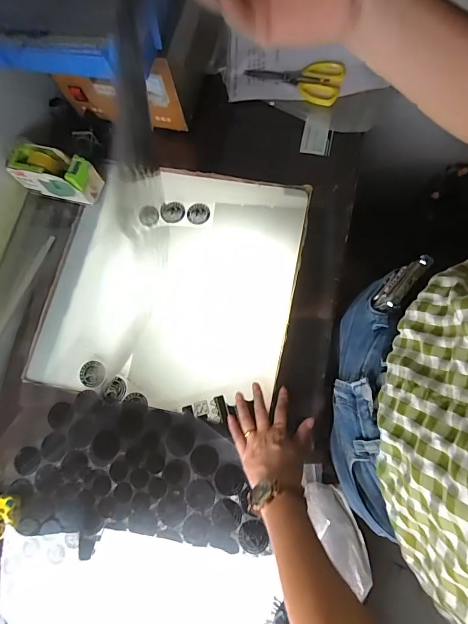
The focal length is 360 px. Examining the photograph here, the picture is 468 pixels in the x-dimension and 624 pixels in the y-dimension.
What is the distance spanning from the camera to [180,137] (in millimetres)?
702

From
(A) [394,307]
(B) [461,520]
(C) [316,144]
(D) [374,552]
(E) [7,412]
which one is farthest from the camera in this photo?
(C) [316,144]

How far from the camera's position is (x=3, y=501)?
0.541 meters

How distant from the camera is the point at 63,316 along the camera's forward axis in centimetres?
62.1

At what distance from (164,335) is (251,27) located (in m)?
0.451

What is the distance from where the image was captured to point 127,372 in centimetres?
58.4

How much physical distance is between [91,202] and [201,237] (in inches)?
8.28

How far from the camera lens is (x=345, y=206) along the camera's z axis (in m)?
0.634

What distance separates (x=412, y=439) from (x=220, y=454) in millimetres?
347

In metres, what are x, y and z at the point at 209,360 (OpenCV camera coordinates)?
(-0.041, 0.079, 0.598)

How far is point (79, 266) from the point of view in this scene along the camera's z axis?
639mm

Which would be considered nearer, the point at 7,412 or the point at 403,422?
the point at 403,422

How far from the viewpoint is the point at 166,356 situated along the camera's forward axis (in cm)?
59.3

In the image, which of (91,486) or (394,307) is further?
(91,486)

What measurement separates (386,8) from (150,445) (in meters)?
0.560

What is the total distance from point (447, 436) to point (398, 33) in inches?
10.14

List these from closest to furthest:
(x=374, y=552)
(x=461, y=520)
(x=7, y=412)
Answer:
(x=461, y=520) → (x=374, y=552) → (x=7, y=412)

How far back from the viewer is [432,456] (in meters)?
0.222

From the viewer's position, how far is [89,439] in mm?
570

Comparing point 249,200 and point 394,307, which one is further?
point 249,200

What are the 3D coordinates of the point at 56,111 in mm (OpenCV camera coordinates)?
(-321, -364, 662)

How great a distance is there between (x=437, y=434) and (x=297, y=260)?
0.433 metres

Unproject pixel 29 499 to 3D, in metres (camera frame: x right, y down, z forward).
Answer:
(-0.308, 0.281, 0.548)
